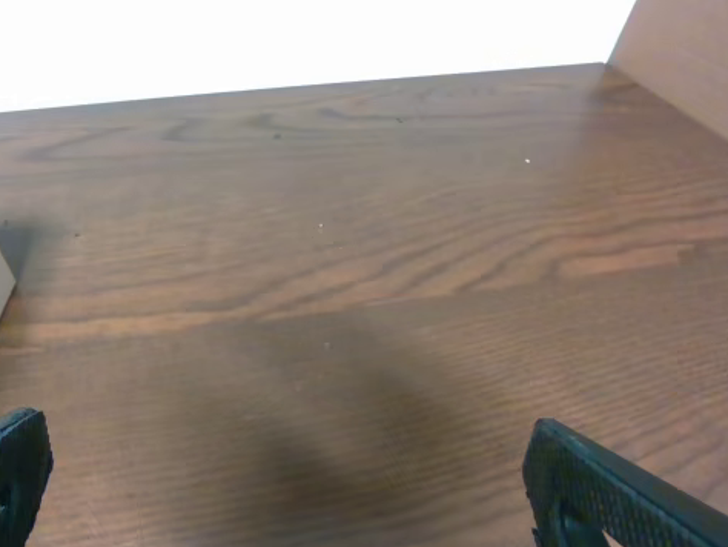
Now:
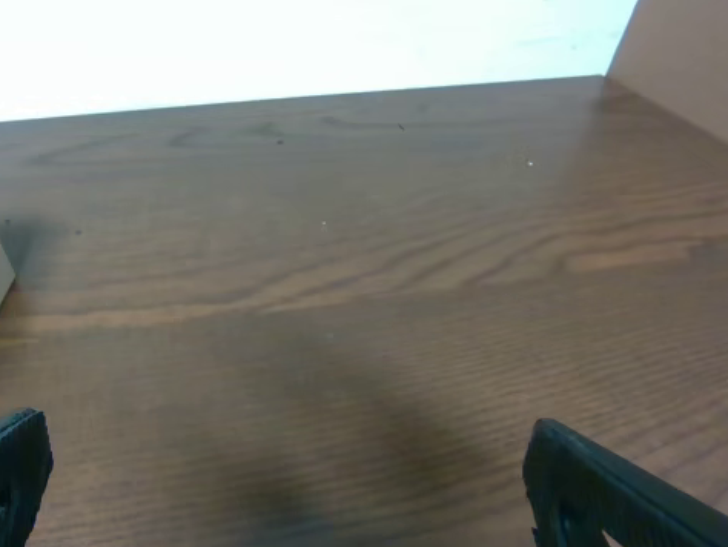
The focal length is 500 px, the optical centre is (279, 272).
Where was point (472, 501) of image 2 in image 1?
[461, 512]
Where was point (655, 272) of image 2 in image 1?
[646, 277]
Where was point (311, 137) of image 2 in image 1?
[308, 131]
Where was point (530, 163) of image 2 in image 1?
[527, 160]
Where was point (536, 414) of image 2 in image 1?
[525, 424]
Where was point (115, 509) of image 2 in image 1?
[122, 521]
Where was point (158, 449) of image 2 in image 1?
[162, 461]
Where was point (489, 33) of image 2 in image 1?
[489, 20]
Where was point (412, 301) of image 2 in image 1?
[407, 308]
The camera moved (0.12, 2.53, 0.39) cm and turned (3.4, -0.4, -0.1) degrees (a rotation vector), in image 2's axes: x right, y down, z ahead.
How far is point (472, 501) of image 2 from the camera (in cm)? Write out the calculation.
Same point in image 1: (461, 512)
Lens distortion: small
Corrected for the turn = (461, 512) rotated by (-3.4, 0.4, 0.1) degrees = (470, 551)
Shift in y = 551 - 501 = 50 px
Pixels from centre = 551 - 272 = 279 px
Depth = (focal length * move down - pixels from centre * move ahead) / shift = (500 * 2.53 - 279 * 0.39) / 50 = (1265 - 108.81) / 50 = 1156.19 / 50 = 23.1 cm
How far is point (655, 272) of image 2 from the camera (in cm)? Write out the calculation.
Same point in image 1: (646, 277)
Lens distortion: small
Corrected for the turn = (646, 277) rotated by (-3.4, 0.4, 0.1) degrees = (652, 307)
Shift in y = 307 - 272 = 35 px
Pixels from centre = 307 - 272 = 35 px
Depth = (focal length * move down - pixels from centre * move ahead) / shift = (500 * 2.53 - 35 * 0.39) / 35 = (1265 - 13.65) / 35 = 1251.35 / 35 = 35.8 cm
